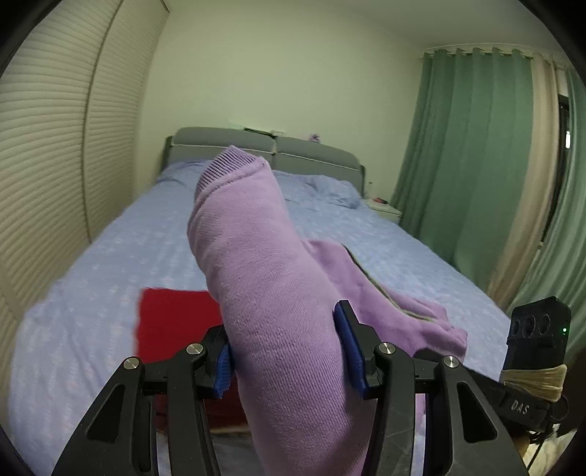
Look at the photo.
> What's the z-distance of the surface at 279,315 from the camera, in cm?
The depth is 8.9 centimetres.
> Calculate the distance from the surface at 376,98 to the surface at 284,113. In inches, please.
Around 40.6 inches.
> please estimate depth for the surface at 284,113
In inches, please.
Somewhere near 71.0 inches.
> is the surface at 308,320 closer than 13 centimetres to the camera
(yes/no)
Yes
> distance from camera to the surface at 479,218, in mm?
1372 millimetres or so.
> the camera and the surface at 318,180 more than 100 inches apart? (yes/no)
No
